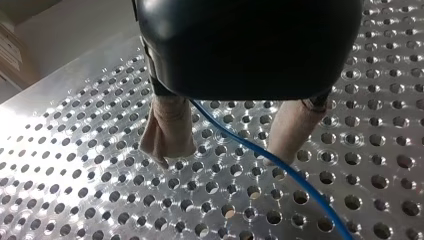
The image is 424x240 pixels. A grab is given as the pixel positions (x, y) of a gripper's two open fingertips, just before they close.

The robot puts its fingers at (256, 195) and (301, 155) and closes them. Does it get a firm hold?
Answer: Yes

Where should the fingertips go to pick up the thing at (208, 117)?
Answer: [[229, 161], [266, 137]]

